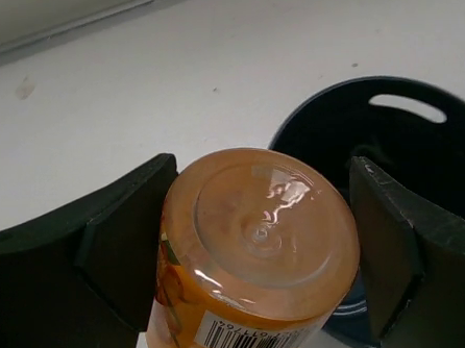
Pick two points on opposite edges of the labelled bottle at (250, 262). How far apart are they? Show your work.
Physical span ≈ 5.6 cm
Endpoints: (159, 251), (354, 276)
Span in pixels = √((354 − 159)² + (276 − 251)²) = 197 px
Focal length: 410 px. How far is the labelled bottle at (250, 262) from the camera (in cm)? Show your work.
Distance = focal length × physical span / span in pixels = 410 × 5.6 / 197 = 11.7 cm
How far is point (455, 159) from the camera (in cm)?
33.8
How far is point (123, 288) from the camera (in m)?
0.099
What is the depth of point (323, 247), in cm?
12.2
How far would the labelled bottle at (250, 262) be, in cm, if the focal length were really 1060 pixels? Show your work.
Distance = focal length × physical span / span in pixels = 1060 × 5.6 / 197 = 30.1 cm
